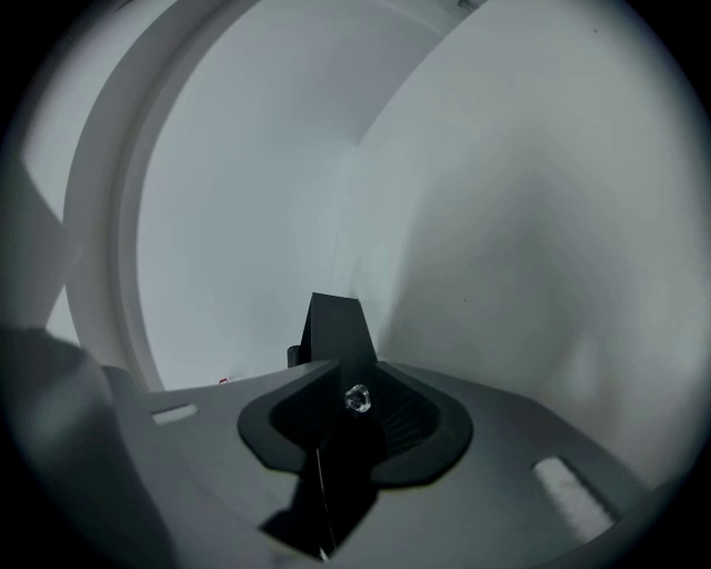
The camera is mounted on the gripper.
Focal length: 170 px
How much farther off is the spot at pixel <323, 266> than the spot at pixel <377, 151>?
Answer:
18.4 cm
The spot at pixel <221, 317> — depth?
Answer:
33.6 cm
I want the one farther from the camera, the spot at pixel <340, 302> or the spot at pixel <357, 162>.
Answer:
the spot at pixel <357, 162>
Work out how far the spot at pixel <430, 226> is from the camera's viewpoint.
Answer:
9.6 cm
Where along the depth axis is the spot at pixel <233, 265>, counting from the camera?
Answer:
32.4 cm
